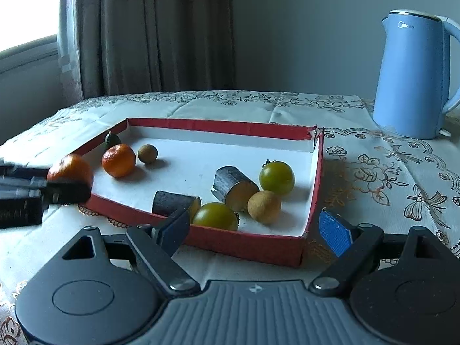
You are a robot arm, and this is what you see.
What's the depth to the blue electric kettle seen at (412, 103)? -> 36.3 cm
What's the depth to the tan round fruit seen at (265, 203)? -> 20.5 cm
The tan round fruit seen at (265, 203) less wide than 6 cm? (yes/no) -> yes
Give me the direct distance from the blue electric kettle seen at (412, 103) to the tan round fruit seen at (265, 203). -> 34.0 cm
